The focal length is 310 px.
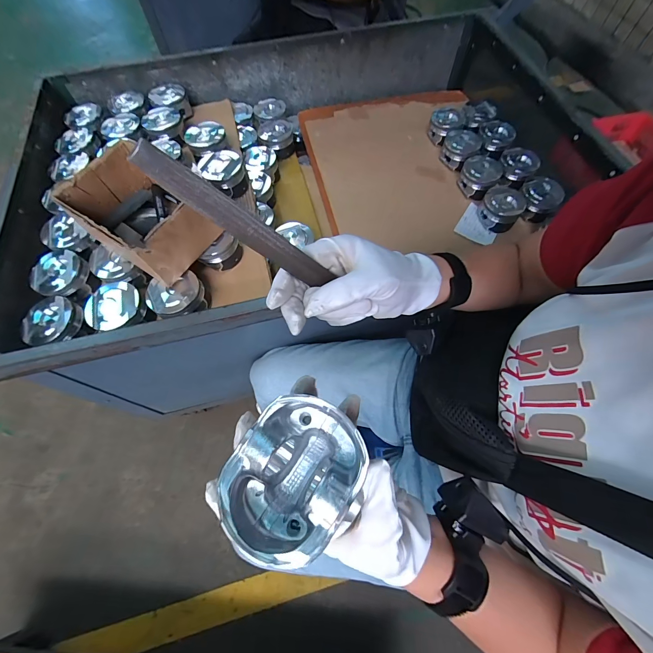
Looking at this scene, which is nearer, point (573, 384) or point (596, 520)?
point (596, 520)

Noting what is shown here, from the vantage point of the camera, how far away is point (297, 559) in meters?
0.158

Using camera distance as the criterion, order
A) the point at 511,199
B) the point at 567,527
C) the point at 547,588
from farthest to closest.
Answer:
the point at 511,199, the point at 547,588, the point at 567,527

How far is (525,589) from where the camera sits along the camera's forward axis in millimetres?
280

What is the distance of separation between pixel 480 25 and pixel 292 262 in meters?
0.975

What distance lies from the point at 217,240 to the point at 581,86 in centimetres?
225.5

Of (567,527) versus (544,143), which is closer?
(567,527)

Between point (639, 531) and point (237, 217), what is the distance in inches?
11.42

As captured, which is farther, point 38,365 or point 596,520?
point 38,365

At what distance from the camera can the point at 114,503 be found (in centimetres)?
94.0

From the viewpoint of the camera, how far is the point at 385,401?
0.510m

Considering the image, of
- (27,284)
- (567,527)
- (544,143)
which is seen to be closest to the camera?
(567,527)

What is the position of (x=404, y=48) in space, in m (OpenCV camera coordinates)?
(0.197, -0.700, 0.788)

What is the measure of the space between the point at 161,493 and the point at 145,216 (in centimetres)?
83.9

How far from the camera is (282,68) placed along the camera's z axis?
0.790 meters

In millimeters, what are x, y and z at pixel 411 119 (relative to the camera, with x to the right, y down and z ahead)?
(235, -571, 862)

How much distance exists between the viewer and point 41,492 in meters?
0.955

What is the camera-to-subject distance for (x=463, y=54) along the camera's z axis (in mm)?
837

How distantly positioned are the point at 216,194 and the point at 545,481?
11.25 inches

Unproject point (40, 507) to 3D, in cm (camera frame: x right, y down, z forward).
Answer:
(-85.8, 54.4, 93.7)

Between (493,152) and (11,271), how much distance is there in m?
0.979

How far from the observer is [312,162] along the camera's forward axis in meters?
0.782

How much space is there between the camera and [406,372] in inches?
19.92
